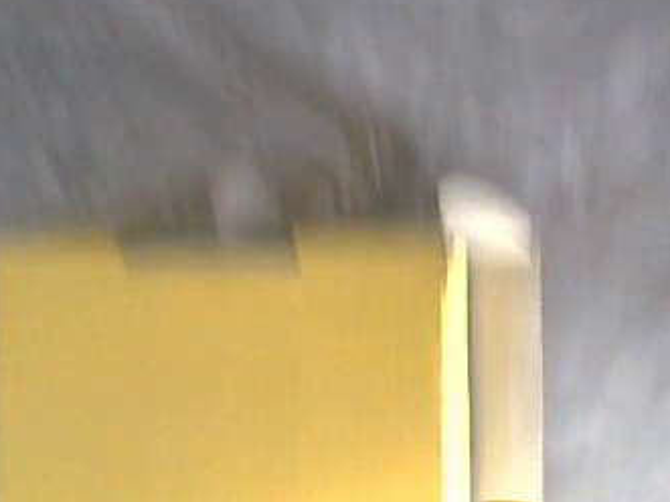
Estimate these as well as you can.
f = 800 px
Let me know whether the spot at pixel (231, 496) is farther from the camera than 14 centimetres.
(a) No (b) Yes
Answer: b
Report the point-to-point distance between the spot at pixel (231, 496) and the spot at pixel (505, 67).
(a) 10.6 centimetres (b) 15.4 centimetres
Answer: b
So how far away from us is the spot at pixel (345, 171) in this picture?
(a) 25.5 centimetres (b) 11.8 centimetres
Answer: a
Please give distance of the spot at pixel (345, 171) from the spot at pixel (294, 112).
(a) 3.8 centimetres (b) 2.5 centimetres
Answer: b
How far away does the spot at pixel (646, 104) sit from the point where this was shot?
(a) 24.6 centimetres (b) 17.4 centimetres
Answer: a
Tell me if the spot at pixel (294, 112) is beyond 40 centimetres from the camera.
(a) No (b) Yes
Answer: a
